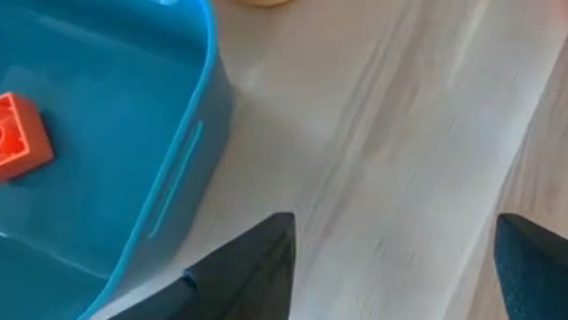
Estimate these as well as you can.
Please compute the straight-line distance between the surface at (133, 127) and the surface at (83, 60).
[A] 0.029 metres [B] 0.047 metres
[B]
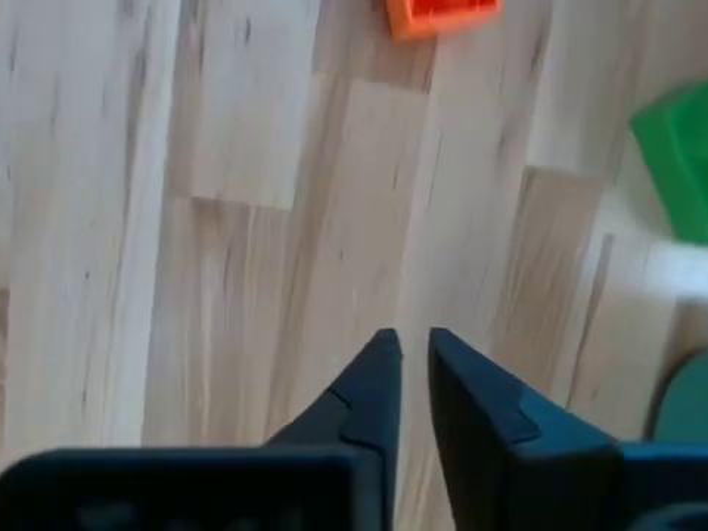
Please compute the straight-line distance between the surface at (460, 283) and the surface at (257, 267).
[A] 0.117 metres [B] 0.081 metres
[B]
